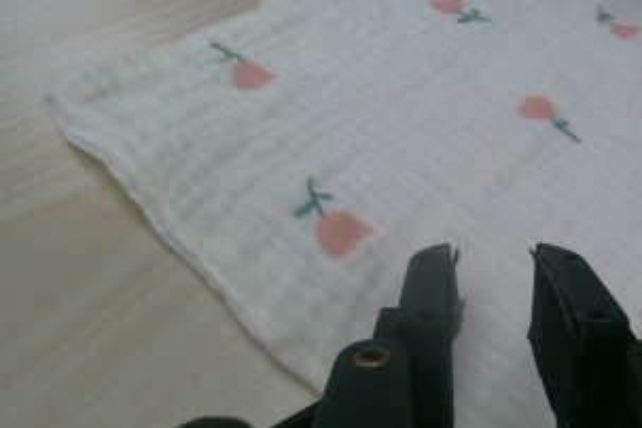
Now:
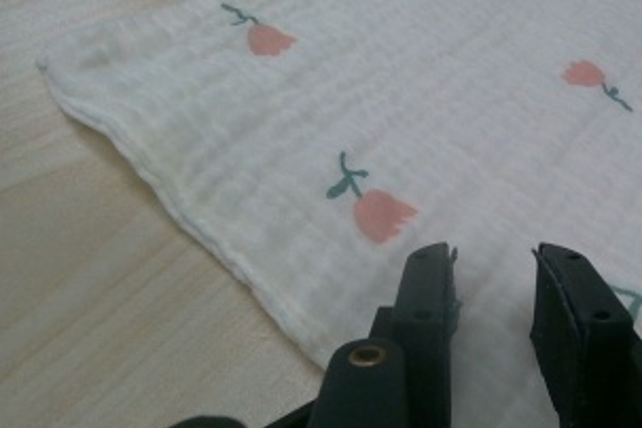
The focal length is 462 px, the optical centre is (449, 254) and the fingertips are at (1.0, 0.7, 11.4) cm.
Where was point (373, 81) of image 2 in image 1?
[343, 113]
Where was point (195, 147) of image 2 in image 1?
[180, 172]
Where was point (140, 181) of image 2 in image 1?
[130, 201]
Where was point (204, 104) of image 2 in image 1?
[190, 134]
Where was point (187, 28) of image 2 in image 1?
[179, 65]
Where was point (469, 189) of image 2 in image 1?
[423, 211]
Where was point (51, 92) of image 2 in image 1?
[56, 124]
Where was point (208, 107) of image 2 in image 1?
[193, 136]
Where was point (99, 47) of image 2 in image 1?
[99, 82]
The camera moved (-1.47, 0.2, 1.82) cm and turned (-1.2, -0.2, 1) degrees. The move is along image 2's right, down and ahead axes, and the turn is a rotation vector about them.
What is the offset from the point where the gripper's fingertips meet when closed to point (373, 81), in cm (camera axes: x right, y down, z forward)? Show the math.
Same point in image 1: (343, 113)
Lens distortion: small
Without the rotation = (343, 113) rotated by (1.2, 0.2, -1) degrees = (341, 104)
Shift in x = 341 - 373 = -32 px
Pixels from centre = 341 - 449 = -108 px
Depth = (focal length × move right - pixels from centre × move ahead) / shift = (462 × (-1.47) - (-108) × 1.82) / (-32) = (-679.14 - (-196.56)) / (-32) = -482.58 / (-32) = 15.1 cm
Right of the camera = (x - centre x) × depth / focal length = (373 - 449) × 15.1 / 462 = -2.5 cm
Down from the camera = (y - centre y) × depth / focal length = (81 - 254) × 15.1 / 462 = -5.7 cm
From the fingertips = (right, down, depth) - fingertips = (-2.5, -5.7, 15.1) - (1.0, 0.7, 11.4) = (-3.5, -6.4, 3.7) cm
Would the fingertips close on that exact spot? no
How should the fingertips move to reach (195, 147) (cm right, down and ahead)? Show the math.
Same point in image 1: (180, 172)
Lens distortion: small
Without the rotation = (180, 172) rotated by (1.2, 0.2, -1) degrees = (180, 167)
Shift in y = 167 - 147 = 20 px
Pixels from centre = 167 - 254 = -87 px
Depth = (focal length × move down - pixels from centre × move ahead) / shift = (462 × 0.2 - (-87) × 1.82) / 20 = (92.4 - (-158.34)) / 20 = 250.74 / 20 = 12.5 cm
Right of the camera = (x - centre x) × depth / focal length = (195 - 449) × 12.5 / 462 = -6.9 cm
Down from the camera = (y - centre y) × depth / focal length = (147 - 254) × 12.5 / 462 = -2.9 cm
From the fingertips = (right, down, depth) - fingertips = (-6.9, -2.9, 12.5) - (1.0, 0.7, 11.4) = (-7.9, -3.6, 1.1) cm
Would the fingertips close on that exact spot? no
